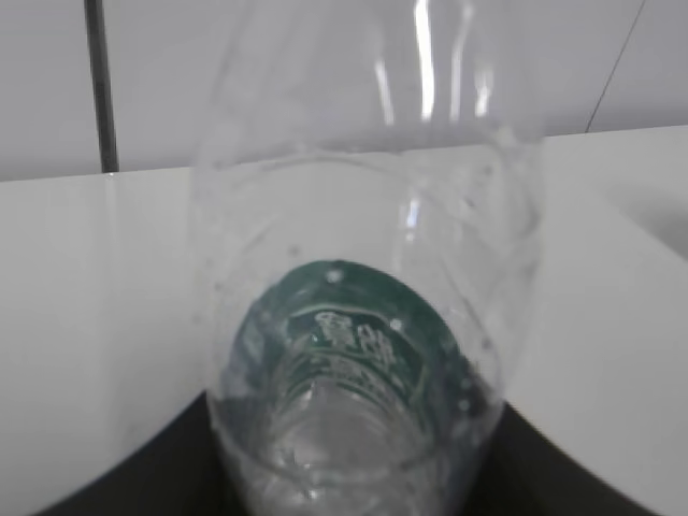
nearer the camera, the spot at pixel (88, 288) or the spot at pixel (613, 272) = The spot at pixel (88, 288)
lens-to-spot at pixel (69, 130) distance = 276mm
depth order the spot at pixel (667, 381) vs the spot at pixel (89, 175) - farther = The spot at pixel (89, 175)
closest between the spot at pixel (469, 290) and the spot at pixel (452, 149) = The spot at pixel (469, 290)
